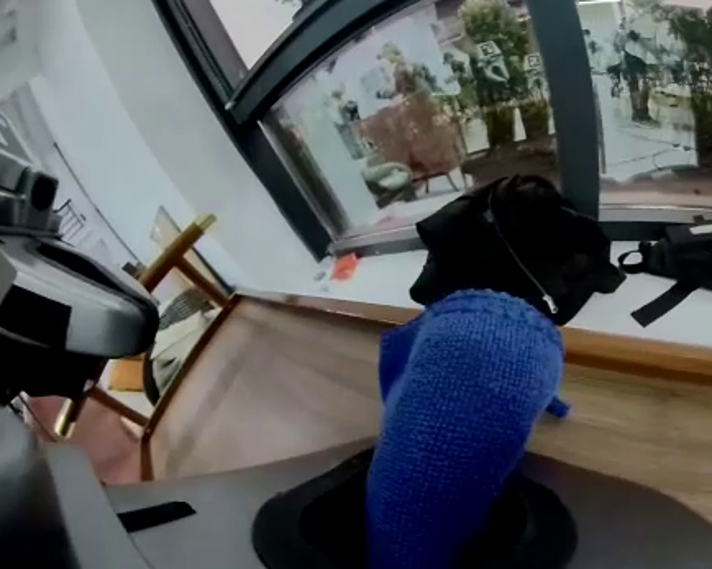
### Give the pixel coordinates of the blue knitted cloth. Return JSON.
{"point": [458, 391]}

### Point (340, 240) is how far from the camera in centimeters? Return JSON.
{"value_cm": 104.7}

### In terms of distance from the camera, by what margin does point (214, 468) exceed point (404, 335) in centimeters? Return JSON.
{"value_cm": 8.7}

